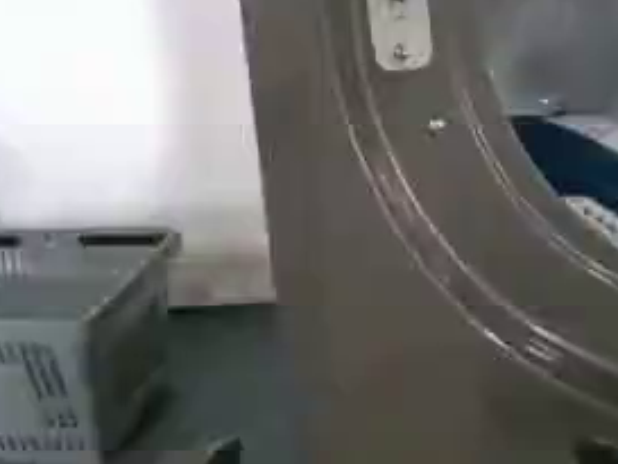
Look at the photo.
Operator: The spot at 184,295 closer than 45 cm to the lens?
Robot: nope
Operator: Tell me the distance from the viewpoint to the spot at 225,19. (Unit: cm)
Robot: Somewhere near 59.3 cm.
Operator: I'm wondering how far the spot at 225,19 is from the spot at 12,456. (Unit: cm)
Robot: Roughly 34.9 cm.
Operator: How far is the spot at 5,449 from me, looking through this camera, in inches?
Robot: 19.6 in from the camera.
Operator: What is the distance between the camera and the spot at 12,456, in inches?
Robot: It's 19.6 in away.
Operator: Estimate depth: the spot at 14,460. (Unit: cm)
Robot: Its depth is about 49.8 cm.
